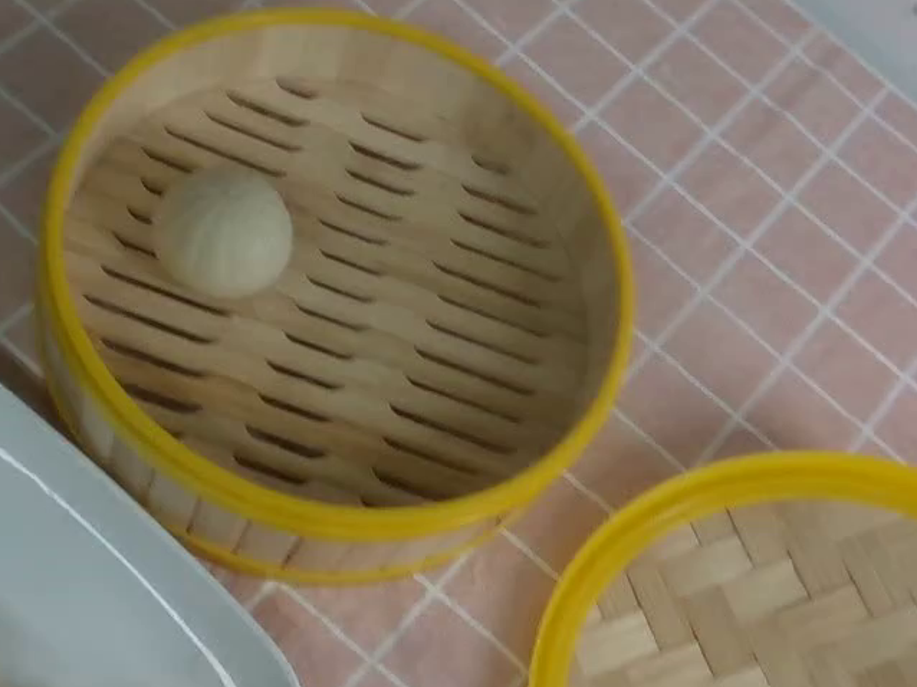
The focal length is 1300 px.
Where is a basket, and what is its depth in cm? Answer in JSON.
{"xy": [335, 417], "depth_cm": 49.4}
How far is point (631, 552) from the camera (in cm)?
51.2
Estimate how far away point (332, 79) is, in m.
0.534
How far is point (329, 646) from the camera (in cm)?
48.8
